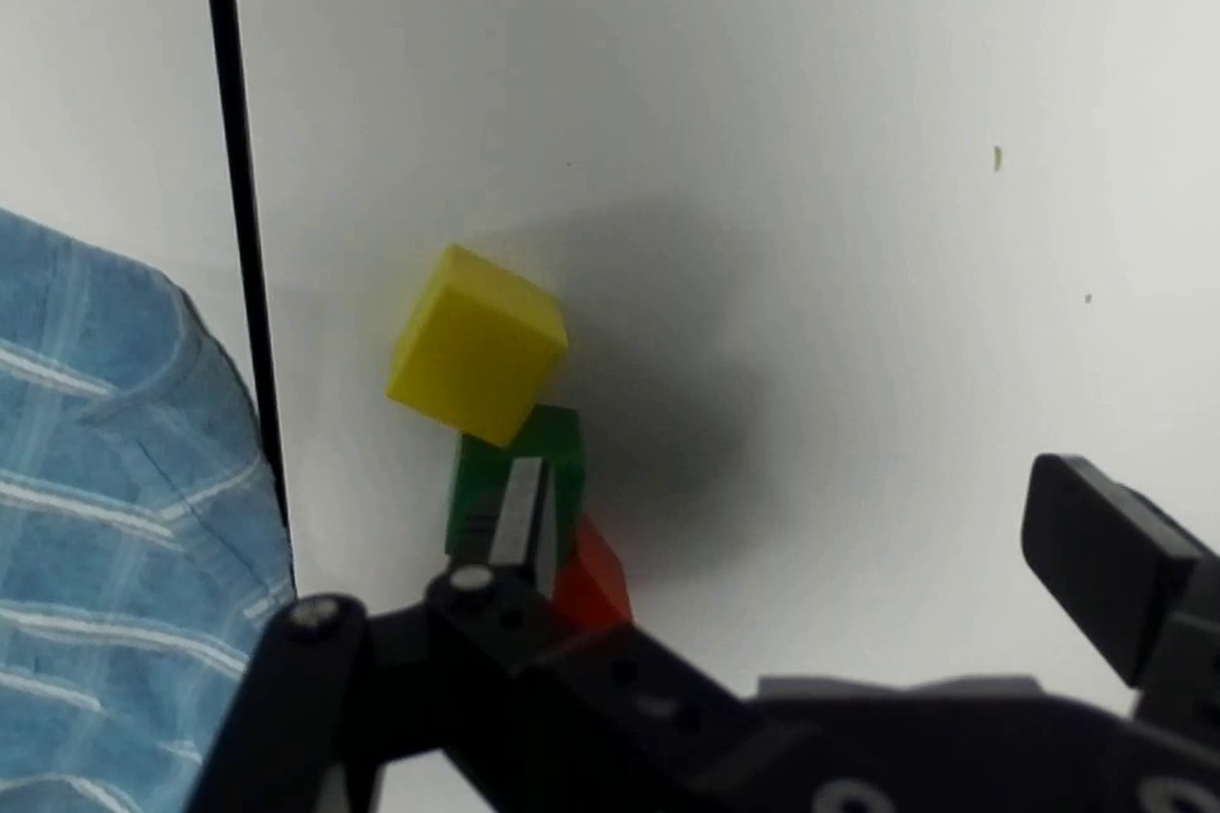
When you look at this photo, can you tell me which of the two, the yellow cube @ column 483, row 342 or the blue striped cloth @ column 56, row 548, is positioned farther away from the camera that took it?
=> The blue striped cloth is more distant.
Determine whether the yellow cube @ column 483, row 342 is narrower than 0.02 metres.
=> no
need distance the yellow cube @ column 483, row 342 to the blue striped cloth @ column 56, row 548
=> I get 0.222 metres.
